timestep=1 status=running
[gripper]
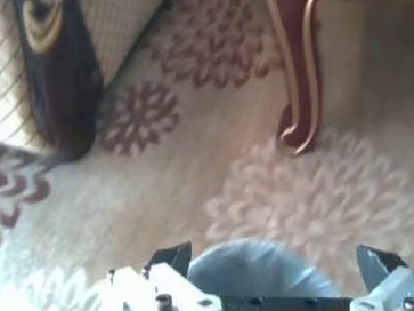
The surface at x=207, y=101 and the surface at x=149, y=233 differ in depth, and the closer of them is the surface at x=149, y=233.
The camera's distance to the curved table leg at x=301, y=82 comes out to 0.733 m.
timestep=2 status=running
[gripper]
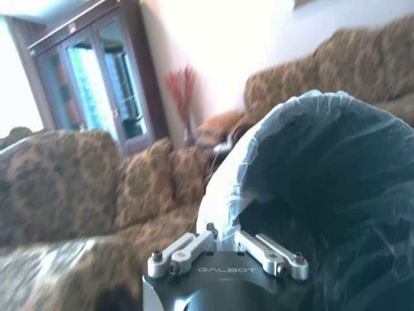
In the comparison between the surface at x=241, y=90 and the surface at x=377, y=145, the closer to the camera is the surface at x=377, y=145.
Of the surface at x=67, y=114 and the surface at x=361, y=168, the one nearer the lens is the surface at x=361, y=168.
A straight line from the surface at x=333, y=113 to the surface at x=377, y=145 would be 0.057 m long.
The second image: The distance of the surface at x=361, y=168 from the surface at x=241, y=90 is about 2.455 m.
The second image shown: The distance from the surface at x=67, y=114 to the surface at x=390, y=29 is 3.827 m.
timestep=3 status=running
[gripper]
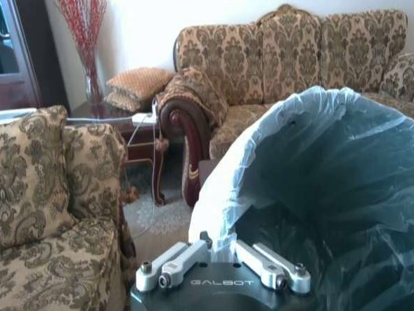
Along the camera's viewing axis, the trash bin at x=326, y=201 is 0.268 m out.
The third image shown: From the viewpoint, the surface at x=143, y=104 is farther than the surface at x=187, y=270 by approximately 1.614 m.
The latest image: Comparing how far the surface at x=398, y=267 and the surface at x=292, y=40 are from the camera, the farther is the surface at x=292, y=40.
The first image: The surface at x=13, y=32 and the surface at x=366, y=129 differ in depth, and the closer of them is the surface at x=13, y=32.
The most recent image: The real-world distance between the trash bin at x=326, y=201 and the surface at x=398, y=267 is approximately 0.078 m.
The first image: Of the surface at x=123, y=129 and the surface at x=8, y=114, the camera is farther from the surface at x=123, y=129.
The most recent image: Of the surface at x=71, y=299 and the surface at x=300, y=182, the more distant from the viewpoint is the surface at x=71, y=299.
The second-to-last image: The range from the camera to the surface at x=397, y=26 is 1.875 m.
